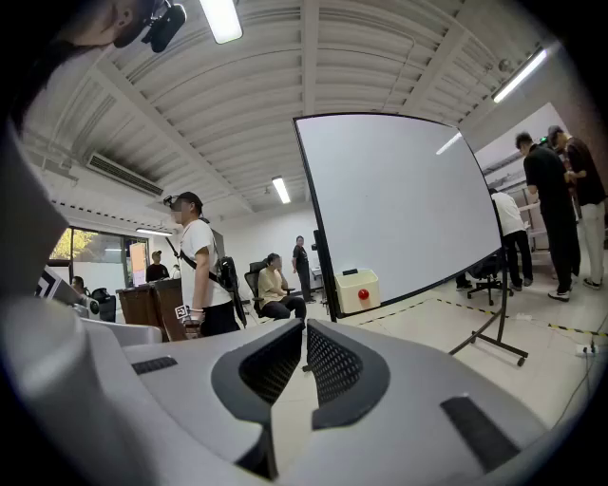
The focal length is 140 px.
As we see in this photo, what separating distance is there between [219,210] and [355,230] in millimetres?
4355

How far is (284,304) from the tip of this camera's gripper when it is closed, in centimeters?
199.9

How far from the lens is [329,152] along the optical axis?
52.7 centimetres

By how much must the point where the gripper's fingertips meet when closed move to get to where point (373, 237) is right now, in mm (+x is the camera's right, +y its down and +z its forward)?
(254, -77, 385)

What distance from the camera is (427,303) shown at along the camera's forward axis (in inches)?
68.35

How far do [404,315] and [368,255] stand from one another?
6.290ft

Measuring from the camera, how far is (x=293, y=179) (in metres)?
3.325

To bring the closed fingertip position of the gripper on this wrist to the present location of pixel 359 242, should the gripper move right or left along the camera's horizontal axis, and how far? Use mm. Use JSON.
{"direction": "right", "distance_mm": 198}

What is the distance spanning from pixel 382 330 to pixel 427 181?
1.755m

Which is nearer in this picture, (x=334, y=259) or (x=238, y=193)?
(x=334, y=259)

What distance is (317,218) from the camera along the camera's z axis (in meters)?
0.506

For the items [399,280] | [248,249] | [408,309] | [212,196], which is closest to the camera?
[399,280]

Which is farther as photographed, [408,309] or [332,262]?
[408,309]

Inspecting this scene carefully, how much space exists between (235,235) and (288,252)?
1673mm

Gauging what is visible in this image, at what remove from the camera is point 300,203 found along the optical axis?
13.541 ft

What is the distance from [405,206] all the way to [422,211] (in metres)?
0.088

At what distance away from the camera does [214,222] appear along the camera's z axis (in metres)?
4.023

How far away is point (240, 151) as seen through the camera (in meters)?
2.004

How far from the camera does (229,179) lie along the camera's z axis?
104.39 inches

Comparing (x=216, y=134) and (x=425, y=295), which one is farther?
(x=425, y=295)

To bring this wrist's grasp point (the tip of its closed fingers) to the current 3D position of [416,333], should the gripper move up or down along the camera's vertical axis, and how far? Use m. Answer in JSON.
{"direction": "down", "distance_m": 0.960}

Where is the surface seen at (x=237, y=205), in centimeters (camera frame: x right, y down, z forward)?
(-195.5, -112.0, 382.3)

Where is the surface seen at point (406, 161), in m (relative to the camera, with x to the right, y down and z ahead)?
(0.451, -0.372, 0.515)

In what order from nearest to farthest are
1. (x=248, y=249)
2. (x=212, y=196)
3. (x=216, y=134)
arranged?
(x=216, y=134) < (x=212, y=196) < (x=248, y=249)

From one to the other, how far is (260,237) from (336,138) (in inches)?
146.88

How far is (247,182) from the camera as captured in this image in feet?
9.717

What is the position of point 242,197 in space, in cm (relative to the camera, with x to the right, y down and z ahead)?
(-165.8, -122.1, 348.5)
